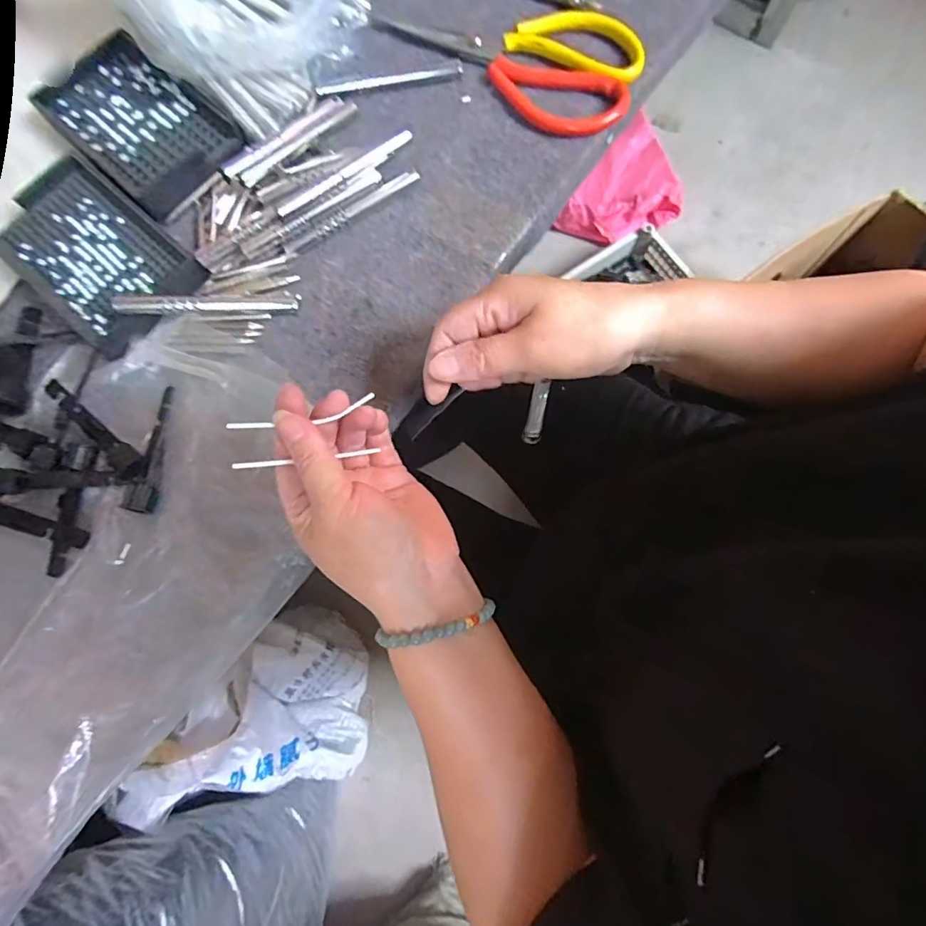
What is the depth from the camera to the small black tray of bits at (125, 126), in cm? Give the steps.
Edges: (73, 66), (207, 186)
Real span across the view ~ 13.2 cm
Span in pixels = sqrt((207 - 73)**2 + (186 - 66)**2) = 180 px
Focal length ~ 490 px
Depth = focal length * real span / span in pixels = 490 * 13.2 / 180 = 35.9 cm
